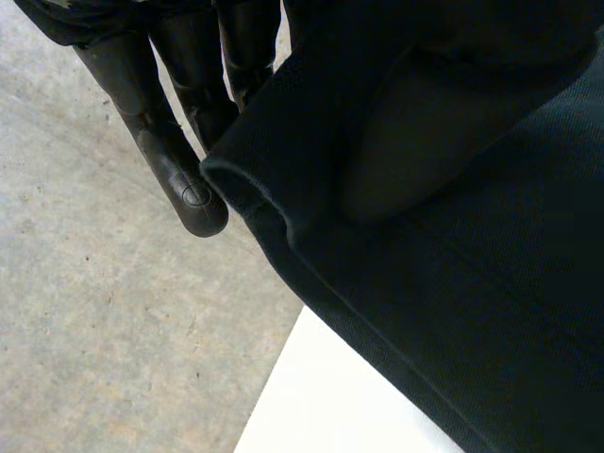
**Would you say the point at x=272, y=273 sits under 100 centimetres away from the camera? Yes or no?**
Yes.

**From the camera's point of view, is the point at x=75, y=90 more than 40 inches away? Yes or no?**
No.

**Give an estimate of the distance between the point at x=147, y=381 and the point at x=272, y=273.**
Approximately 23.8 centimetres.

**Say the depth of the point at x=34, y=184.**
Approximately 51.0 centimetres.

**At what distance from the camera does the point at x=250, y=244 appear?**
Approximately 60.2 centimetres.

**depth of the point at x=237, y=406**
Approximately 55.1 centimetres.

